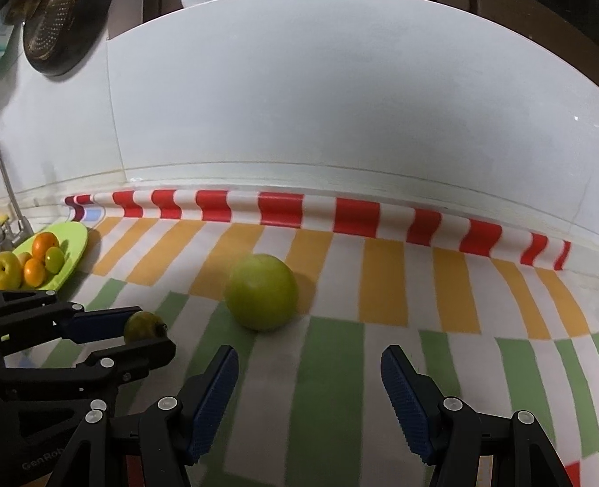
i need the depth for the apple at (260,298)
[1] 93 mm
[2] 159 mm
[3] 54 mm
[4] 32 mm
Answer: [2]
Is the point at (291,236) less than 400 mm away from where the picture was taken?
[1] No
[2] Yes
Answer: [2]
What distance separates the point at (175,227) from the camera?
[1] 513 mm
[2] 162 mm
[3] 288 mm
Answer: [3]
Please report the distance between the lens and the point at (88,171).
[1] 314 mm
[2] 77 mm
[3] 633 mm
[4] 156 mm
Answer: [1]
Between the point at (493,348) and the point at (322,207), which is further from where the shot was taken?
[1] the point at (493,348)
[2] the point at (322,207)
Answer: [2]
Please report the distance between the lens and the point at (373,97).
[1] 151 mm
[2] 106 mm
[3] 305 mm
[4] 215 mm
Answer: [4]
Estimate the real-world distance between the apple at (260,298) and the point at (493,348).
[1] 173 mm
[2] 276 mm
[3] 439 mm
Answer: [1]
